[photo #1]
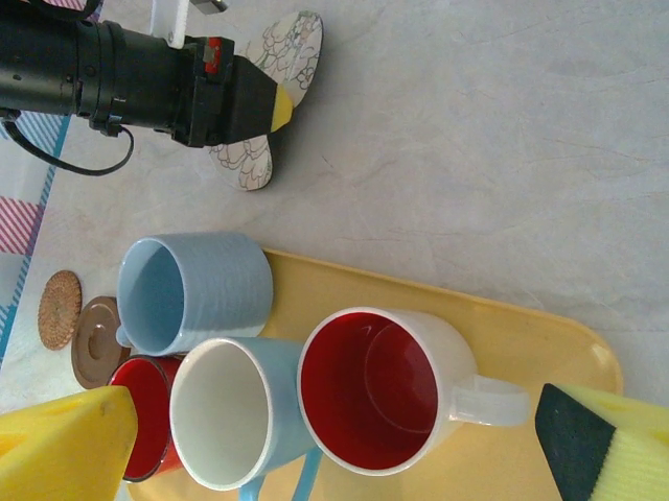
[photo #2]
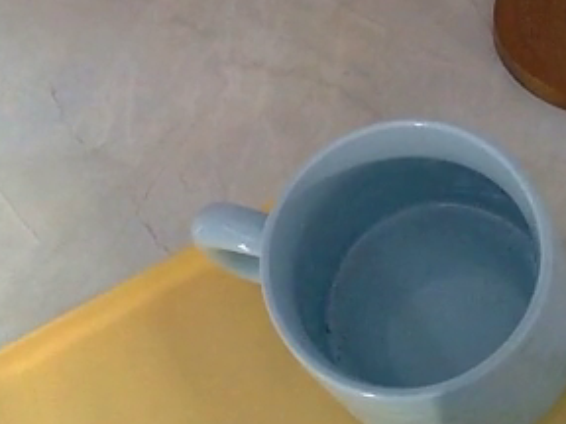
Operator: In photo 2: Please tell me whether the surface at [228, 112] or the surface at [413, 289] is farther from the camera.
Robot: Checking the surface at [228, 112] against the surface at [413, 289], the farther from the camera turns out to be the surface at [228, 112].
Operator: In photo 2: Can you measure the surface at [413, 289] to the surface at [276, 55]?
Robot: Going straight from the surface at [413, 289] to the surface at [276, 55] covers 156 millimeters.
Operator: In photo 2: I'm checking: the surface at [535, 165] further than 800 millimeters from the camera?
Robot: No.
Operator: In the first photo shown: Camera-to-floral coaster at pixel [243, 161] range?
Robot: Judging by eye, the floral coaster at pixel [243, 161] is 385 millimeters from the camera.
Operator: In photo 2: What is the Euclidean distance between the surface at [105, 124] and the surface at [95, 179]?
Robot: A string stretched from the surface at [105, 124] to the surface at [95, 179] would measure 34 millimeters.
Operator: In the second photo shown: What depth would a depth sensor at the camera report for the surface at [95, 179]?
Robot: The camera sees the surface at [95, 179] at a depth of 391 millimeters.
